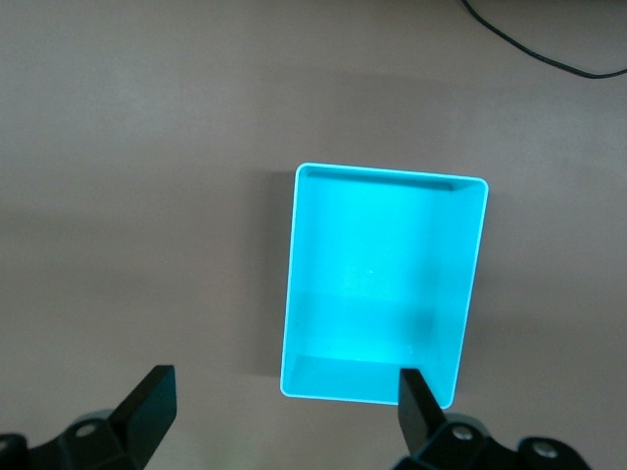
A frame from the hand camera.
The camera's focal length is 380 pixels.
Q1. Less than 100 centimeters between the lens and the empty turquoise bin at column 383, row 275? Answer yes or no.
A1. yes

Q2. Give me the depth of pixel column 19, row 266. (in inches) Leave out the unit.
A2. 23.7

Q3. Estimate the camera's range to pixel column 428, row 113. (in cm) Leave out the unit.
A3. 55.5

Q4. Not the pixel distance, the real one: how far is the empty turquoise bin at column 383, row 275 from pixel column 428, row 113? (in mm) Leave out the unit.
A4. 251

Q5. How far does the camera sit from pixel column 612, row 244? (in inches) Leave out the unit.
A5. 23.1

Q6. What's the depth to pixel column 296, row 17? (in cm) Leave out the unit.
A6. 53.4

